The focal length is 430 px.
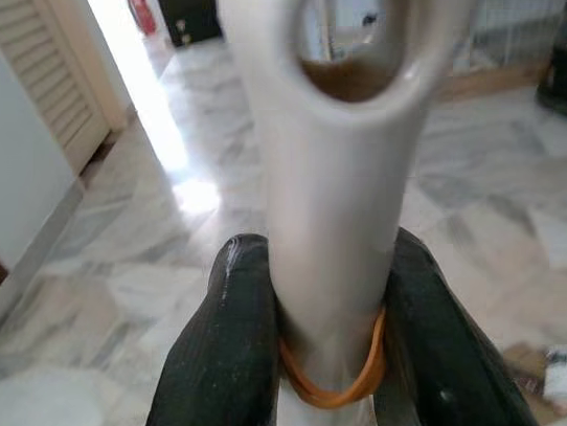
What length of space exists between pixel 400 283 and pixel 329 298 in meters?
0.02

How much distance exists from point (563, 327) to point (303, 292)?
1.04 m

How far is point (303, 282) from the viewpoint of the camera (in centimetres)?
6.7

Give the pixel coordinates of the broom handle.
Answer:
(344,185)

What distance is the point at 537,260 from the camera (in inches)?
40.78

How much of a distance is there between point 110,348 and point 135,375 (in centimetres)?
13.8

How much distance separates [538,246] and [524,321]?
247 mm

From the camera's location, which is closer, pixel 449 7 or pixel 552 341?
pixel 449 7

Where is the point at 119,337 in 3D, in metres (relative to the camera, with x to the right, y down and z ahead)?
(-0.446, 0.340, 1.158)

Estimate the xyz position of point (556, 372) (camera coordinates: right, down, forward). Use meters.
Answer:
(0.533, 0.311, 0.817)

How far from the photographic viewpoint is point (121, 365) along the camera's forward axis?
3.537 feet

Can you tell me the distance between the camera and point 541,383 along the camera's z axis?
816 millimetres

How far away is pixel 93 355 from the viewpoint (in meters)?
1.13

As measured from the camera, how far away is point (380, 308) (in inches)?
2.93

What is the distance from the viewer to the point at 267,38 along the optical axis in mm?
72

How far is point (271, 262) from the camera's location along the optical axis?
0.238ft
